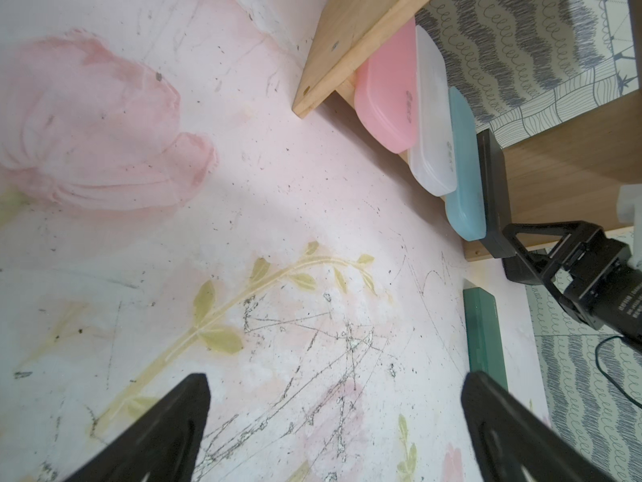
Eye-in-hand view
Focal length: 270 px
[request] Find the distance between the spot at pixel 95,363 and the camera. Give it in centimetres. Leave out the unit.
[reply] 14.5
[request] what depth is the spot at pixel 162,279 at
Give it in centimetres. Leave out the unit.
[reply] 17.2
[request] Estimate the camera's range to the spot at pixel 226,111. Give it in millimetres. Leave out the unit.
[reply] 226
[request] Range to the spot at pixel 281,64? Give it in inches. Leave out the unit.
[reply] 11.0
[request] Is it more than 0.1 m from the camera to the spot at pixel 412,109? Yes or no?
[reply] Yes
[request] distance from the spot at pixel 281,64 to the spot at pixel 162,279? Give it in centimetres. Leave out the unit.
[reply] 22.9
